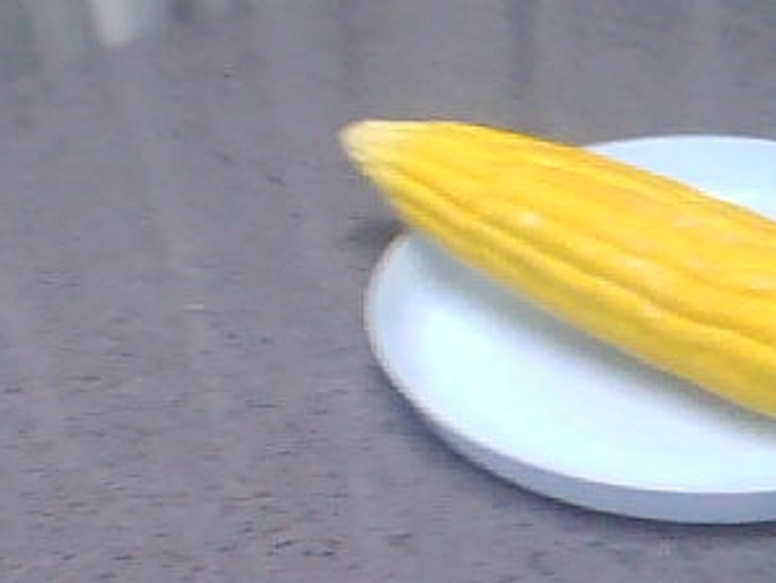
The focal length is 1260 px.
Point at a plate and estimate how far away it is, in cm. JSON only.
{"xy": [537, 401], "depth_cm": 37.2}
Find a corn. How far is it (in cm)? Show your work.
Position in the image: (736, 303)
Edges: (582, 329), (644, 170)
Span in the image = sqrt((644 - 582)**2 + (329 - 170)**2) = 171 px
True span ~ 4.8 cm
Depth = focal length * true span / span in the image = 1260 * 4.8 / 171 = 35.4 cm
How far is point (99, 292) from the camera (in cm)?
47.2
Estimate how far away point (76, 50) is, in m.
0.67
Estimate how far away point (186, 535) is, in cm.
35.9
